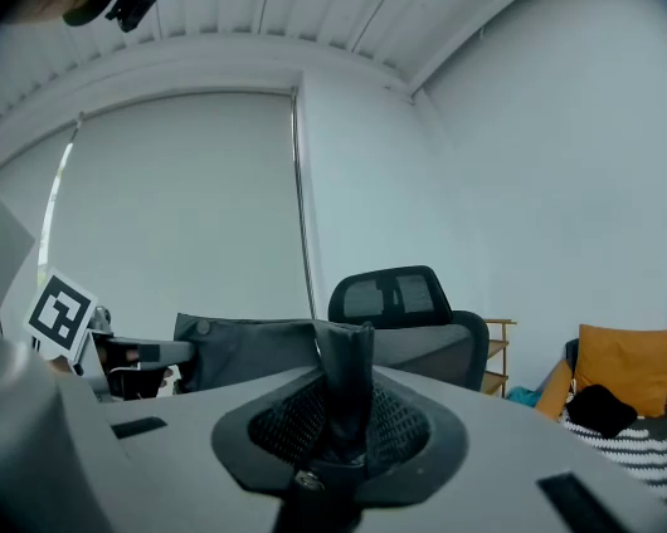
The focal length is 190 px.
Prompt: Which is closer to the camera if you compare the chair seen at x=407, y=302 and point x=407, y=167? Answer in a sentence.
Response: Of point x=407, y=167 and the chair seen at x=407, y=302, the one nearer the lens is the chair seen at x=407, y=302.

